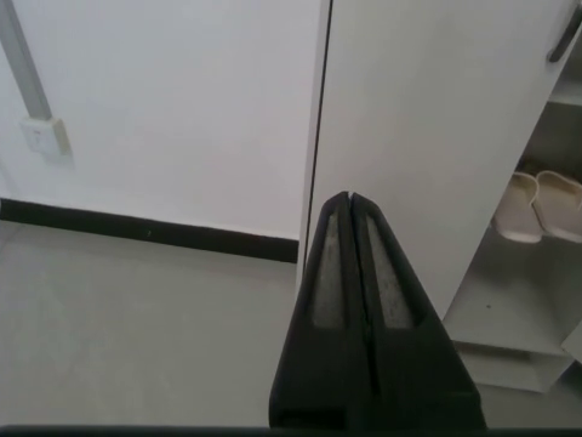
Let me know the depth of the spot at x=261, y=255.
Roughly 1.084 m.
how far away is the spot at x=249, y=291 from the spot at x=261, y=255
Estimated: 0.113 m.
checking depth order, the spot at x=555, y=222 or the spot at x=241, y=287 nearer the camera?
Looks like the spot at x=555, y=222.
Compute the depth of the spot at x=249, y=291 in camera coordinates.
Its depth is about 1.014 m.
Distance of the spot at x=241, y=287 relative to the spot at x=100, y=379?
Just about 0.359 m.
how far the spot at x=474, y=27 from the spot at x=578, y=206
It comes to 0.462 m.
